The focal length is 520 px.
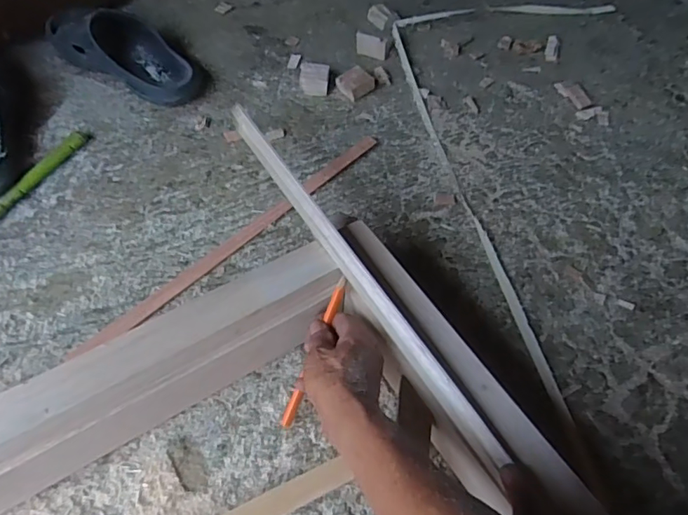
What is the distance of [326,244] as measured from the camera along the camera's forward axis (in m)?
0.518

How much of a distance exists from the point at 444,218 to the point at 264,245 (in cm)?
24.4

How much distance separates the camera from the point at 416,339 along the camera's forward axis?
0.453m

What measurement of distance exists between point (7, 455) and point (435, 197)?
1.828ft

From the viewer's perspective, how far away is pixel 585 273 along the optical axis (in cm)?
66.2

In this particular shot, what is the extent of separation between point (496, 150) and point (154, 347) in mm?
568

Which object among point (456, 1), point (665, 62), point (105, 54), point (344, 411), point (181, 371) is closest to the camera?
point (344, 411)

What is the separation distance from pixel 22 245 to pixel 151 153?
0.690 ft

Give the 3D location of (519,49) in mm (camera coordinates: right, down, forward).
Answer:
(311, -367, 921)

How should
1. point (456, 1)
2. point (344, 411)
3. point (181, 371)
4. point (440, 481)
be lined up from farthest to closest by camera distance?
point (456, 1), point (181, 371), point (344, 411), point (440, 481)

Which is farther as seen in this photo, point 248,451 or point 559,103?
point 559,103

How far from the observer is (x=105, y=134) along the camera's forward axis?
78.4 cm

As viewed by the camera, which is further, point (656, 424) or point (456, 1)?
point (456, 1)

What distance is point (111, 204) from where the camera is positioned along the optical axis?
2.323 ft

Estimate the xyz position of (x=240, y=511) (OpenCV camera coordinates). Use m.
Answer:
(-0.097, 0.239, 0.484)

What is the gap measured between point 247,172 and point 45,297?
298 mm

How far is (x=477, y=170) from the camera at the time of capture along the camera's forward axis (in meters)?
0.763

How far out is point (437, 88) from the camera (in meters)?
0.859

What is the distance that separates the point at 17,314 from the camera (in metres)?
0.608

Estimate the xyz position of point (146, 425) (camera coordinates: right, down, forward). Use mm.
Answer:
(-198, 170, 526)

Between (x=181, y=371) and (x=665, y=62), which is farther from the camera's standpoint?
(x=665, y=62)

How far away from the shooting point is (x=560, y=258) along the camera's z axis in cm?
67.5

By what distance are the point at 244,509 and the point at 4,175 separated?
0.535m
